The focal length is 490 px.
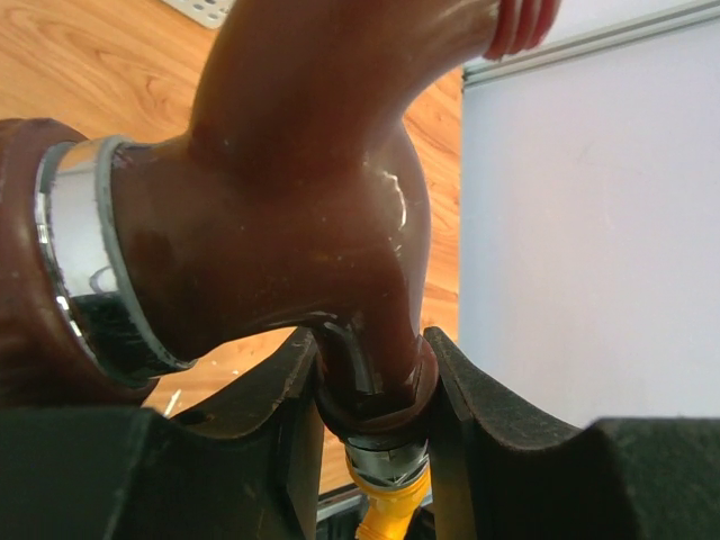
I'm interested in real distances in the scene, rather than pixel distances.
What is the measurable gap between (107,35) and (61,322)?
385mm

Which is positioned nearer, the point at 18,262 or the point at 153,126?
the point at 18,262

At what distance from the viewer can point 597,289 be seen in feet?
2.573

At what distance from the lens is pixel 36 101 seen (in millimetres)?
332

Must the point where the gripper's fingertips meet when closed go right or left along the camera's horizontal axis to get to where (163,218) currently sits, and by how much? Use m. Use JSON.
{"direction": "left", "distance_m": 0.035}

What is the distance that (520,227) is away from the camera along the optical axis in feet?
2.890

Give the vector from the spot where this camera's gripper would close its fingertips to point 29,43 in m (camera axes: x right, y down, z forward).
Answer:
(-0.225, -0.171, 0.182)

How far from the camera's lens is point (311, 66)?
0.062m

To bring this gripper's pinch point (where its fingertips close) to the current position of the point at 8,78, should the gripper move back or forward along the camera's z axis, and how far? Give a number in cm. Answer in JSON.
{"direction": "forward", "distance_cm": 17.1}

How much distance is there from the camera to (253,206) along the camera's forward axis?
7.4 cm

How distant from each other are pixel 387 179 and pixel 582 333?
811mm

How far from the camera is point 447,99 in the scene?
2.785 ft

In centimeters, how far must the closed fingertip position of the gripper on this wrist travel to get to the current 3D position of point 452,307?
69.6

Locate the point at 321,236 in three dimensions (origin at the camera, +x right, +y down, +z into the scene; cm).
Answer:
(-0.6, -0.5, 7.6)

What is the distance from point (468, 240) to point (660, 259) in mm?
333

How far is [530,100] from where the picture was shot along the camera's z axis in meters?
0.906

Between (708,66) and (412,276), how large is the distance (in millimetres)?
900

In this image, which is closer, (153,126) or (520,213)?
(153,126)

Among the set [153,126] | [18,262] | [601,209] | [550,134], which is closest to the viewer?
[18,262]

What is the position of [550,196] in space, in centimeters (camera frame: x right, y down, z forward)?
(34.2, -13.2, 85.5)

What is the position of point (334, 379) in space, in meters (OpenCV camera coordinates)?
(-0.005, 0.023, 0.102)

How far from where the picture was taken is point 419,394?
0.109 metres

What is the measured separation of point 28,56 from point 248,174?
353 millimetres

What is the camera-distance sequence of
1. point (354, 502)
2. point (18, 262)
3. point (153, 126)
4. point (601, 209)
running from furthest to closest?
point (601, 209) > point (354, 502) > point (153, 126) > point (18, 262)

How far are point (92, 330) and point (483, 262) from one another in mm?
885

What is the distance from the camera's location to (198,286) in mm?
74

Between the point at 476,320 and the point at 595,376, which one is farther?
the point at 476,320
